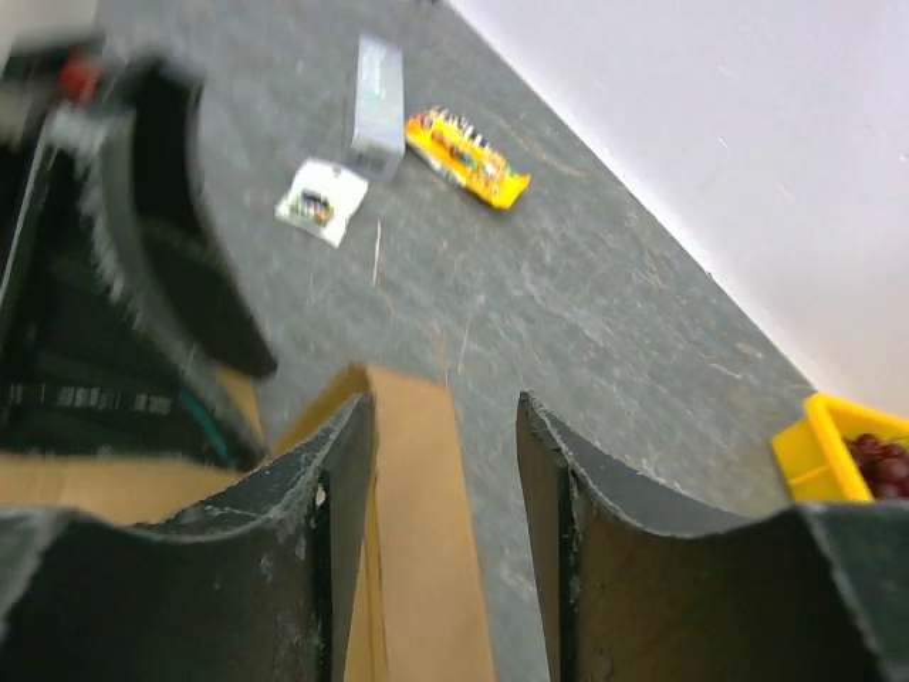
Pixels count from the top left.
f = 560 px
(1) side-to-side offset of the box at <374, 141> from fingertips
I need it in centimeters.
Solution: Left 5.6 centimeters
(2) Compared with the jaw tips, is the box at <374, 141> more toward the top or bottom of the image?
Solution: Top
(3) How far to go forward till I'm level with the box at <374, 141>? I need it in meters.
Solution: 0.324 meters
